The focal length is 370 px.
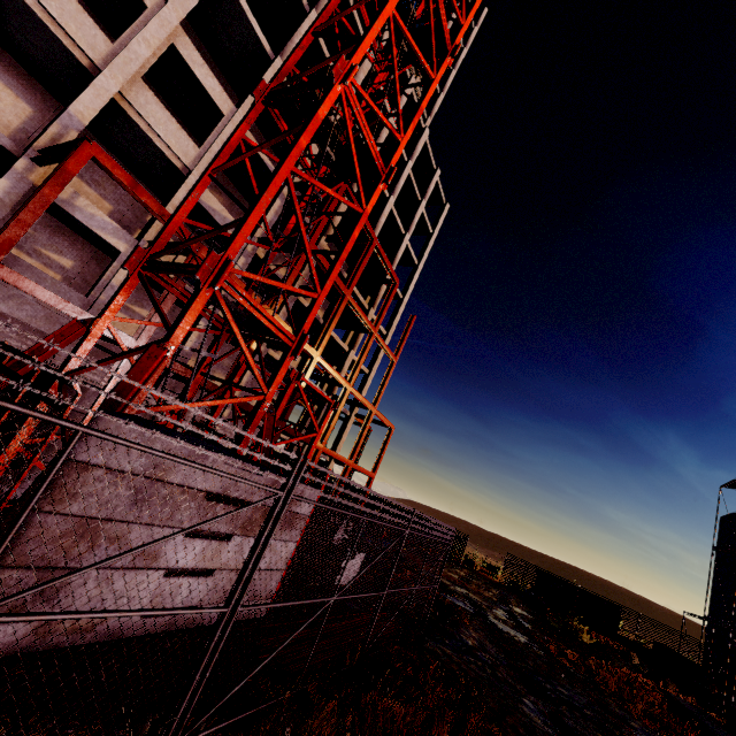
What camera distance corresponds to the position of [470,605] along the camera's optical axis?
649 inches

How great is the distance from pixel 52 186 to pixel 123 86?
278 inches

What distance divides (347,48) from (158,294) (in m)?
16.4

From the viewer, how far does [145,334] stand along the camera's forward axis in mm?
12023

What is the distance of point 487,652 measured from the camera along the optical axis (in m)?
10.9

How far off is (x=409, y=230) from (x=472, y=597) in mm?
27607

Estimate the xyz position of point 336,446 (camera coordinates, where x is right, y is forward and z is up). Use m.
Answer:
(-2.59, 30.11, -6.45)

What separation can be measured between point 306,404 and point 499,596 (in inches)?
852

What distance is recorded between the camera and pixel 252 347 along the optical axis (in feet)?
51.8

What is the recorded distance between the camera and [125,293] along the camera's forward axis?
7027 mm

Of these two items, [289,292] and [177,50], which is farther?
[177,50]

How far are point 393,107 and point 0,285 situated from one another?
26.5 metres

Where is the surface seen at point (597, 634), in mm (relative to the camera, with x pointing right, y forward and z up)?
(15800, 25344, -18335)

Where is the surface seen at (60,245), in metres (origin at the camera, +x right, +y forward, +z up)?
(-13.41, 16.05, 5.34)

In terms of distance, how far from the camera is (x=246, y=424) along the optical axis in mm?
7289

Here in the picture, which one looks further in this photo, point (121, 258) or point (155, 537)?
point (121, 258)

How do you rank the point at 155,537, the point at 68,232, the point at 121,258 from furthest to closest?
1. the point at 68,232
2. the point at 121,258
3. the point at 155,537

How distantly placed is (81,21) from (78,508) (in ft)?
55.1

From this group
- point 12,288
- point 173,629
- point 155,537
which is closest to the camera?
point 155,537

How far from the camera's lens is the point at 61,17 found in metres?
11.8

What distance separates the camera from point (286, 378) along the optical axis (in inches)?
1077

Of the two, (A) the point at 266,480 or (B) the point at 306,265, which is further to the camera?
(B) the point at 306,265

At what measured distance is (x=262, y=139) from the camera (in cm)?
2323
